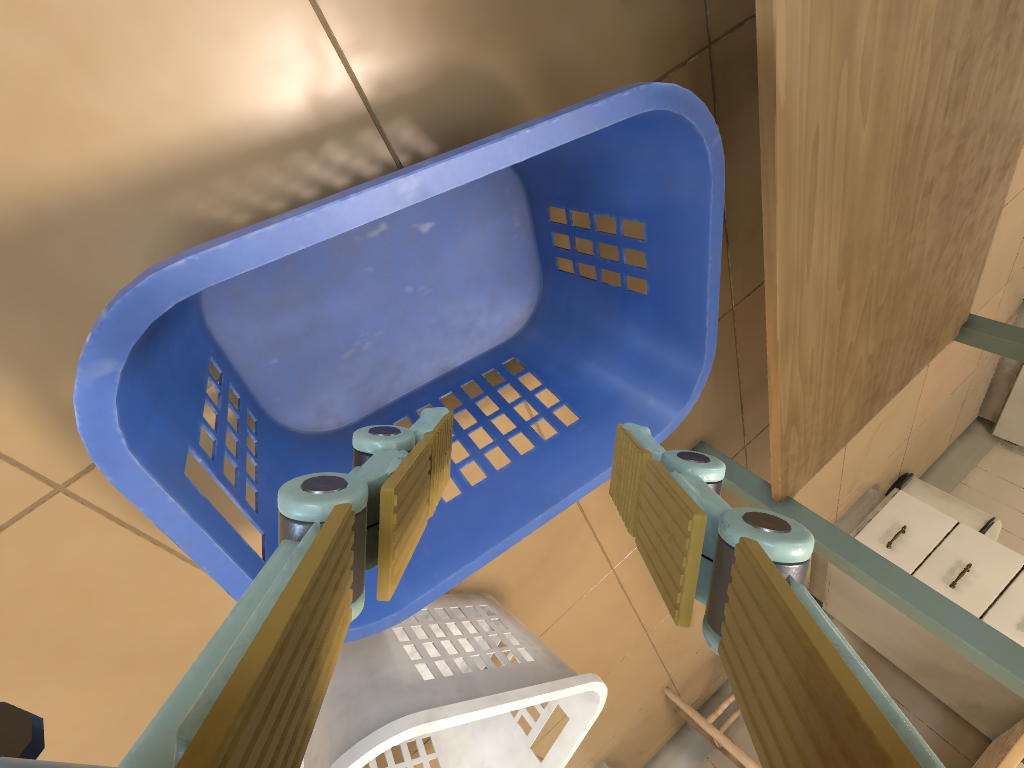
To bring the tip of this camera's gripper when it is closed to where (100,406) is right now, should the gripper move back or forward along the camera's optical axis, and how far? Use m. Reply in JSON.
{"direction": "forward", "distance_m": 0.076}

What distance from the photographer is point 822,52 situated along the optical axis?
509 millimetres

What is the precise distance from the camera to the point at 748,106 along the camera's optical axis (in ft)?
2.599

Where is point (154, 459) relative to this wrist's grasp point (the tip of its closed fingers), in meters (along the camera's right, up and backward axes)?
(-0.232, -0.013, -0.117)

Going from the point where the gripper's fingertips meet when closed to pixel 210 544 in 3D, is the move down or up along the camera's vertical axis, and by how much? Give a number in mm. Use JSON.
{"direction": "down", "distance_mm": 76}

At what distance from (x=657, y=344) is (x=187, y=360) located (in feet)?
1.604

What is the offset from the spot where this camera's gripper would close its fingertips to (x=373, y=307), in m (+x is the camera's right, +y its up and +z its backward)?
(-0.174, 0.126, -0.406)

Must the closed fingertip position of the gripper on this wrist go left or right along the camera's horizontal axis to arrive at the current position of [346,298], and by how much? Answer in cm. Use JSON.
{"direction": "left", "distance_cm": 20.0}

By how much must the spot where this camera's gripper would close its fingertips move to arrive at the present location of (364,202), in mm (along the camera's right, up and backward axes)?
(-96, 142, -102)

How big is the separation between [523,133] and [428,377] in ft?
1.340

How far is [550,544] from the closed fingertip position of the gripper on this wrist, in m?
0.896

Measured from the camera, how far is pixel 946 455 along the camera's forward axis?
102.85 inches

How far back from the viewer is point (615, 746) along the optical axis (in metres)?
1.864

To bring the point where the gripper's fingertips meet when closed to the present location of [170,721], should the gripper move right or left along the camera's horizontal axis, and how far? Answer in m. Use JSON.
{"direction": "left", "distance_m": 0.054}

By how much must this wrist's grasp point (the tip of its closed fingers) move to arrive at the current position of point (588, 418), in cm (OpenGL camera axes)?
(8.5, -0.8, -41.9)

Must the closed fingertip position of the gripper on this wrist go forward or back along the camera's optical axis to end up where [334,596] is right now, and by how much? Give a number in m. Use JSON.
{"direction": "back", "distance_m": 0.095}

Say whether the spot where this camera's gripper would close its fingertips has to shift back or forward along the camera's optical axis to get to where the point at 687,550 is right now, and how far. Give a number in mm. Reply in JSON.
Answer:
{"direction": "back", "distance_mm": 68}

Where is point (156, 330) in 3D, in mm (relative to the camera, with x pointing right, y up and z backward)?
(-238, 36, -336)

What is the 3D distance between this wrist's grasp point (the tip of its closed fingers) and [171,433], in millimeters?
289

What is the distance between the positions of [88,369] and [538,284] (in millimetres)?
543
